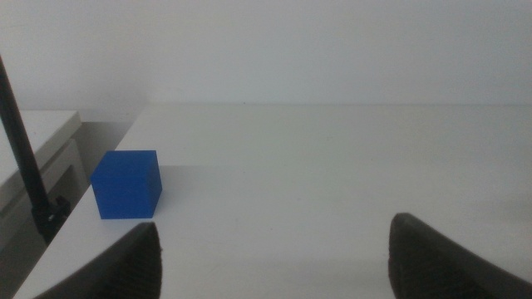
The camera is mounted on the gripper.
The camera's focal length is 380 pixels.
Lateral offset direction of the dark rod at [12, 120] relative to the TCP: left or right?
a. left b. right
a. left
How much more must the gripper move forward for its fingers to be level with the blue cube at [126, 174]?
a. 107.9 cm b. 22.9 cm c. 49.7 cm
b. 22.9 cm
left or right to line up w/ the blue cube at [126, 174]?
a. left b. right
a. left
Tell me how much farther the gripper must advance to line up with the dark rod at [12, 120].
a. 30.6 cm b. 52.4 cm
a. 30.6 cm
